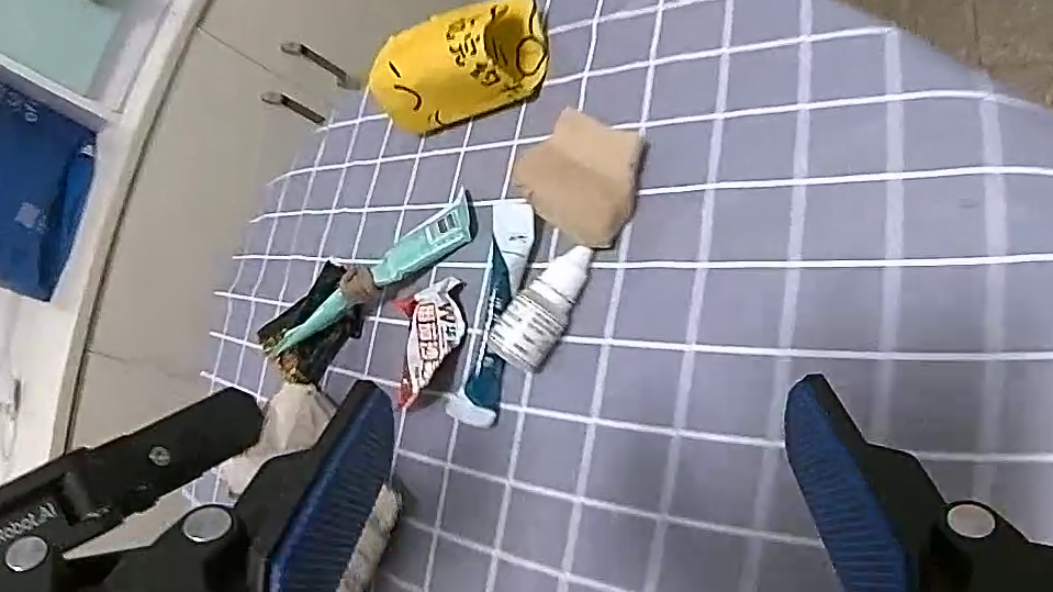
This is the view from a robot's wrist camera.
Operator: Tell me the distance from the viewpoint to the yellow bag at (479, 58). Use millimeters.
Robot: Around 326 mm.
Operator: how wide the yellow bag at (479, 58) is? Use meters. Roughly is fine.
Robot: My estimate is 0.06 m.
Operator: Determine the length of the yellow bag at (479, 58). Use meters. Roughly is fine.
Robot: close to 0.10 m
